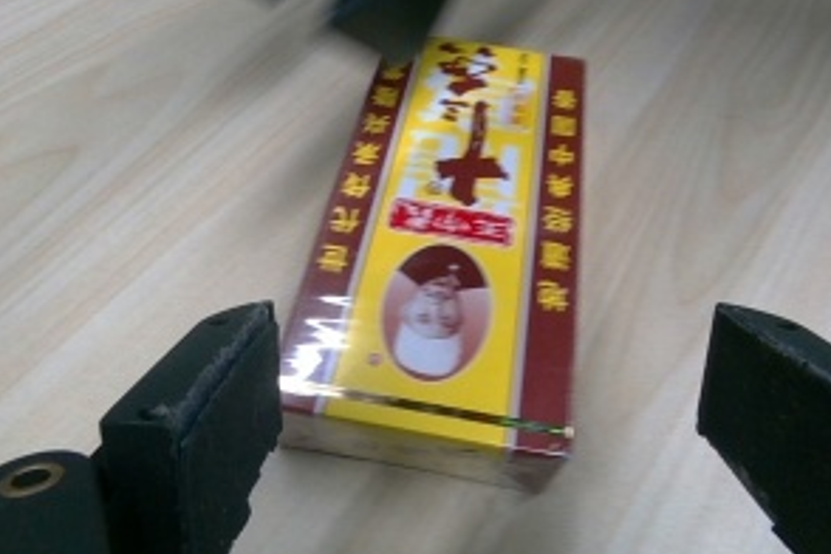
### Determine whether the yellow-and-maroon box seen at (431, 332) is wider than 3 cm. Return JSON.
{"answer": true}

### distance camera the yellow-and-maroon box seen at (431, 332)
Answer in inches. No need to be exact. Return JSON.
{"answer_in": 5}

